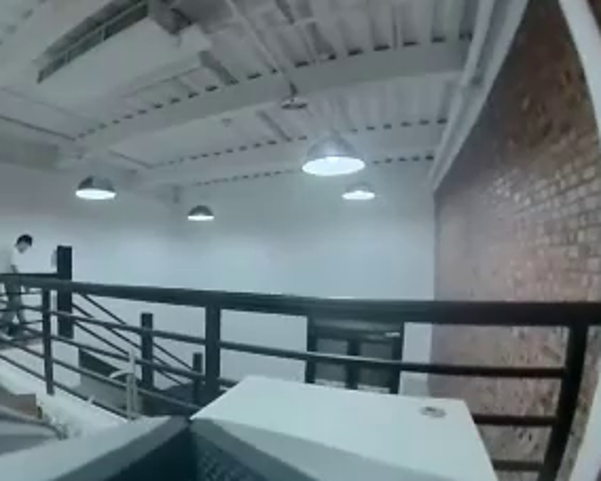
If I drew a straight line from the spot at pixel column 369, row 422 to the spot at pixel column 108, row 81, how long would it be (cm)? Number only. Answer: 298.5
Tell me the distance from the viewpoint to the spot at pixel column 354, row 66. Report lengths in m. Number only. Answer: 2.988
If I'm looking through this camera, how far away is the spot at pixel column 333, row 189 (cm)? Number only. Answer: 689.7
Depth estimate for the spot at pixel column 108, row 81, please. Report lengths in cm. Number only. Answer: 227.1
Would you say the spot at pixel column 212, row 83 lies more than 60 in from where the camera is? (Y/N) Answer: Y
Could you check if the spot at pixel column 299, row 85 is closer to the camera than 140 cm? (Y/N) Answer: N
